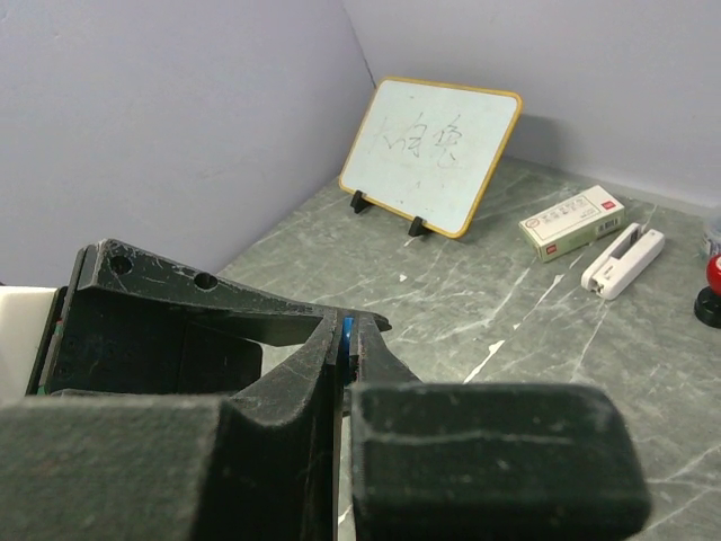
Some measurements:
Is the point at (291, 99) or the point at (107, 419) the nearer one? The point at (107, 419).
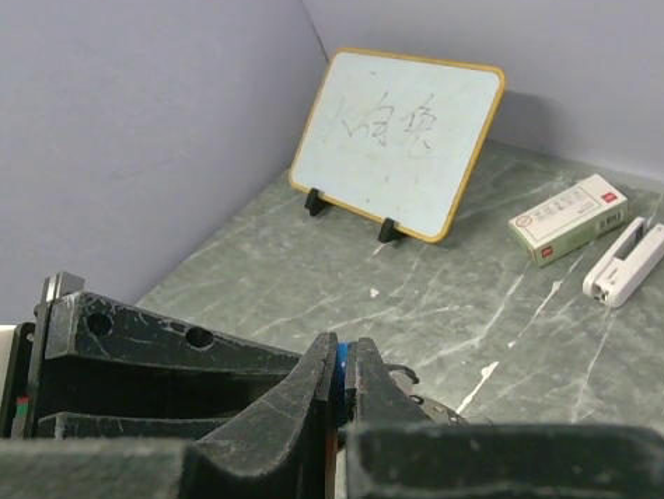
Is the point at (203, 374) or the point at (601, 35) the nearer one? The point at (203, 374).
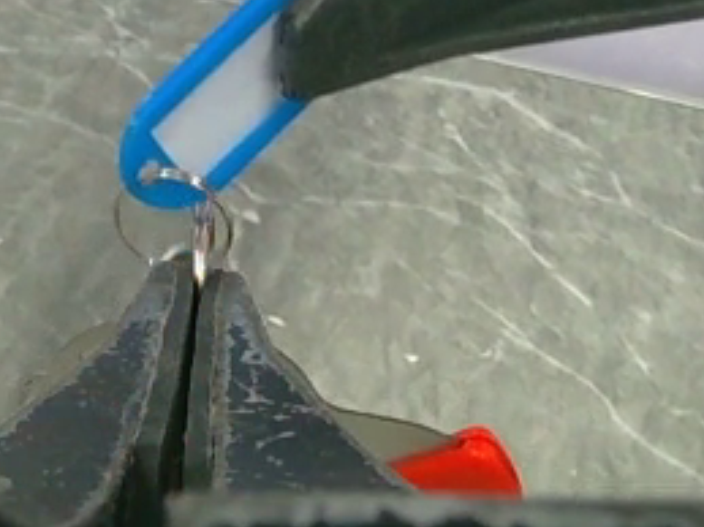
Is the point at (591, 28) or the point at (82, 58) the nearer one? The point at (591, 28).
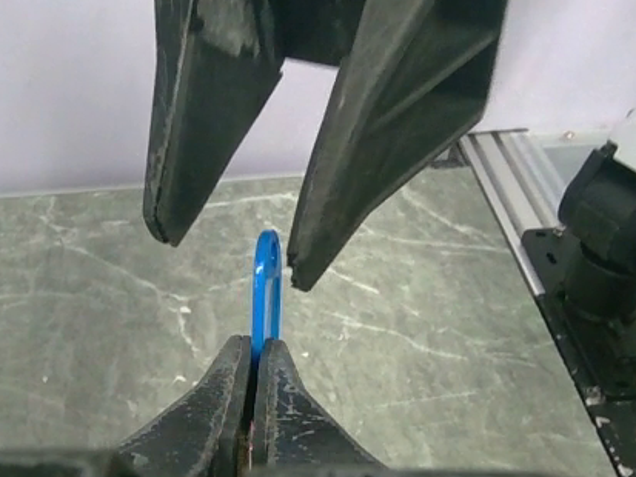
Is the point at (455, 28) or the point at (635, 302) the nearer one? The point at (455, 28).
